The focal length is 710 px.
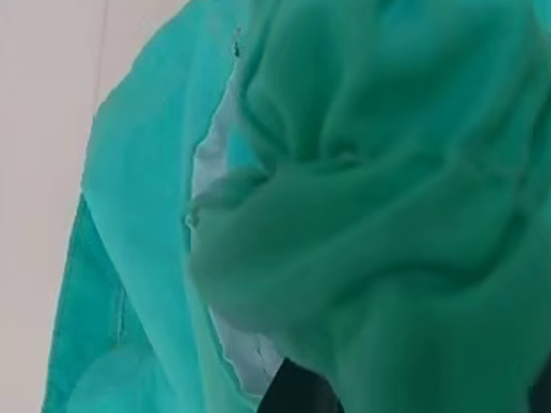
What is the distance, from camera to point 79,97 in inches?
13.01

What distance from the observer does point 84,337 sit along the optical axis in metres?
0.258

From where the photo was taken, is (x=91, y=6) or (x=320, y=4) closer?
(x=320, y=4)

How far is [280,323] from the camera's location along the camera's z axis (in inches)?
2.60

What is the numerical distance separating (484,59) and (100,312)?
0.706 feet

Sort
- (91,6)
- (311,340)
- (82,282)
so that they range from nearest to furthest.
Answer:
(311,340) < (82,282) < (91,6)

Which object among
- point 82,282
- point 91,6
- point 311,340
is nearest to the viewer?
point 311,340

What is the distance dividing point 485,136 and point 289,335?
0.027 m

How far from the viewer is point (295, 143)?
0.224 feet

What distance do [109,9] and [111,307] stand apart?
6.13 inches

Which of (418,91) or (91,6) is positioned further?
(91,6)

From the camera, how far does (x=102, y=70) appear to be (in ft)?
1.083

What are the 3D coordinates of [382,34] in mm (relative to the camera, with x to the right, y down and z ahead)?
(11, -17, 68)

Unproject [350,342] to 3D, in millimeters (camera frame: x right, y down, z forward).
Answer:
(7, 12, 63)

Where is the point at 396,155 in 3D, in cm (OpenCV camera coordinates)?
(1.2, -0.5, 6.6)

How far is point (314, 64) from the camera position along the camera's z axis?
6.9 cm

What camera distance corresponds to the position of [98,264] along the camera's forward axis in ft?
0.865

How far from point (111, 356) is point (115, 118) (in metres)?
0.084

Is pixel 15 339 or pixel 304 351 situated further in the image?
pixel 15 339

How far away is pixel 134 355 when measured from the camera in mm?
247

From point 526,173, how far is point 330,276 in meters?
0.023

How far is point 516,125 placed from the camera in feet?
0.224

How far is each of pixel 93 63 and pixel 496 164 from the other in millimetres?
294
